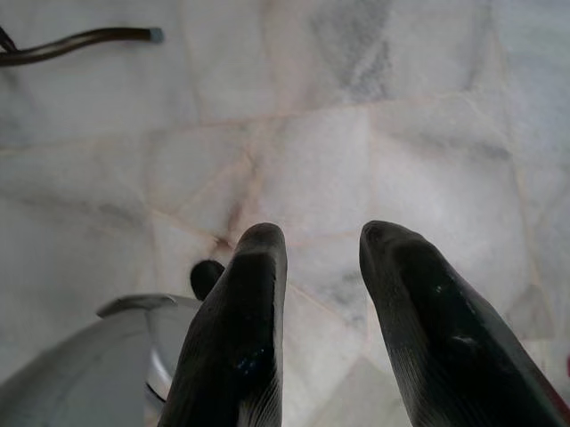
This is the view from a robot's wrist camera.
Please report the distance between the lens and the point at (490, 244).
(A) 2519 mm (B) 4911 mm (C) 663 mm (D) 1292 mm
C
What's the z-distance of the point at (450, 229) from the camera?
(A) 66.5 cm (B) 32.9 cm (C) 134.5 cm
A
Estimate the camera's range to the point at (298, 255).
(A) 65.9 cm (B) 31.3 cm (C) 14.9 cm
A
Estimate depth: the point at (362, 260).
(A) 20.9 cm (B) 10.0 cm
B
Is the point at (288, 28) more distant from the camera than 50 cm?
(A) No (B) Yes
B
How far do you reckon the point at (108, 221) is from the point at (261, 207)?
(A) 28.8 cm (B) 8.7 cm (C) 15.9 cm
A
